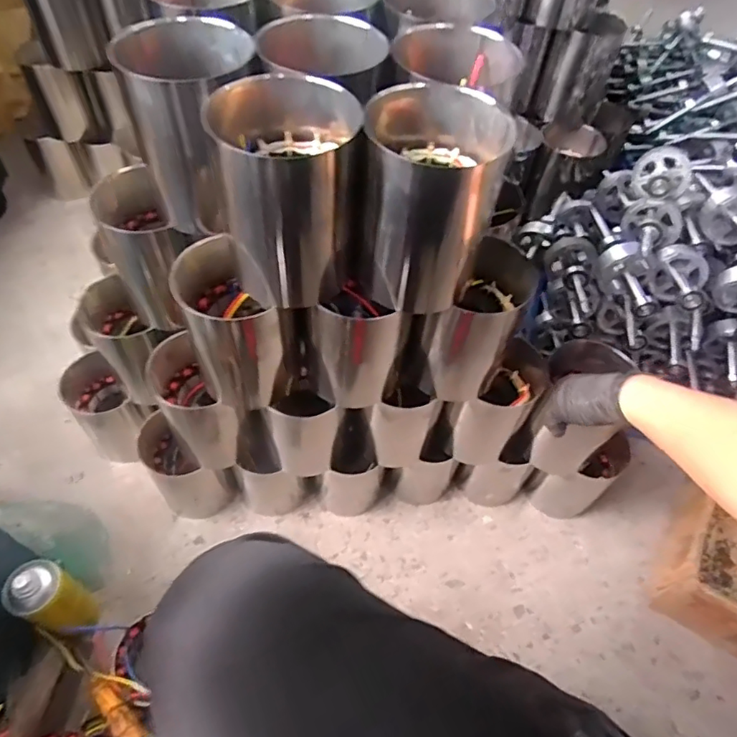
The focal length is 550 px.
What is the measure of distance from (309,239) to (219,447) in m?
0.369

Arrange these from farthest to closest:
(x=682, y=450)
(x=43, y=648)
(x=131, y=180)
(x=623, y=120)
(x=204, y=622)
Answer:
(x=623, y=120), (x=43, y=648), (x=131, y=180), (x=682, y=450), (x=204, y=622)

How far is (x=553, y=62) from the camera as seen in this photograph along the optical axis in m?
0.992

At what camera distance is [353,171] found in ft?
1.463

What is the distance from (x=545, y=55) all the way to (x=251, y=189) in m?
0.807

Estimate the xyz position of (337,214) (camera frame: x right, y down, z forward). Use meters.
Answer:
(-0.027, -0.135, 0.476)

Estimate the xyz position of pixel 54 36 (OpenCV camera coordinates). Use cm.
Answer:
(-58.8, -62.3, 102.3)

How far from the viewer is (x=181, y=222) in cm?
57.0

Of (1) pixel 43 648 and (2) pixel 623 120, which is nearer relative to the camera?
(1) pixel 43 648

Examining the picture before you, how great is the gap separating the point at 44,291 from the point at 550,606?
1.167 m

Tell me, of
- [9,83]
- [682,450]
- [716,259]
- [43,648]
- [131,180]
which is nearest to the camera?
[682,450]

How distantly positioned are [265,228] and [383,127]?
132 millimetres

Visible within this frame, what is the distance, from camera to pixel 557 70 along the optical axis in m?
0.997

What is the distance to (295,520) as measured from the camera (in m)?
0.874

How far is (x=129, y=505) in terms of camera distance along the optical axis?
875 millimetres

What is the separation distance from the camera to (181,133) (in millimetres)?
505

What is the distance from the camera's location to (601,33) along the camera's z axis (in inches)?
38.04

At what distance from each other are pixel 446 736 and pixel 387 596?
47.5 centimetres

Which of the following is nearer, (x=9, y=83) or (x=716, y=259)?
(x=716, y=259)

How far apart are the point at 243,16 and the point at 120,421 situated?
598mm

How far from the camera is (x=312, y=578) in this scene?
350 mm

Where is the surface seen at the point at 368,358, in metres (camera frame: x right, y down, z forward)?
(0.000, -0.011, 0.616)

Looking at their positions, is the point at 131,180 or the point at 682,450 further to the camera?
the point at 131,180
